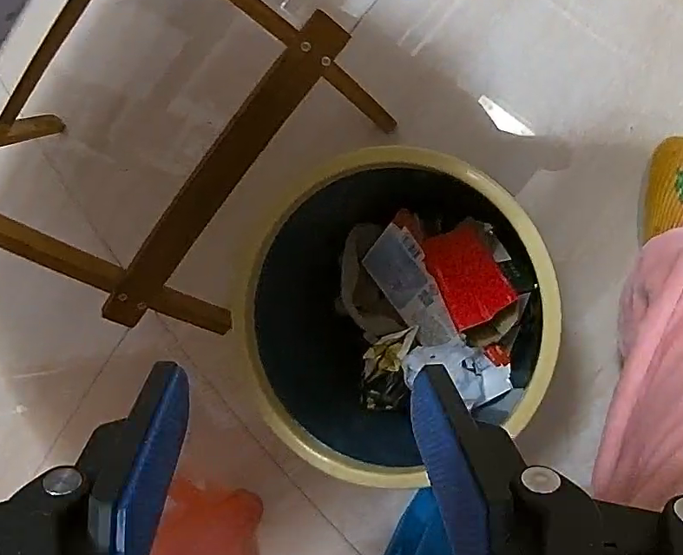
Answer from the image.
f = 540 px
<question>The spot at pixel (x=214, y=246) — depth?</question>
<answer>Roughly 75.8 centimeters</answer>
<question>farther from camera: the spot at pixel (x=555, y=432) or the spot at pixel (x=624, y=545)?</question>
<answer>The spot at pixel (x=555, y=432)</answer>
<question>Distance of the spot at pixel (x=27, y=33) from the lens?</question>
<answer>Roughly 104.9 centimeters</answer>
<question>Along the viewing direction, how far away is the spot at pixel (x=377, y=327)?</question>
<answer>Roughly 49.9 centimeters</answer>
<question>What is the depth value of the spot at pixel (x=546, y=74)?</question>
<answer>Roughly 57.6 centimeters</answer>
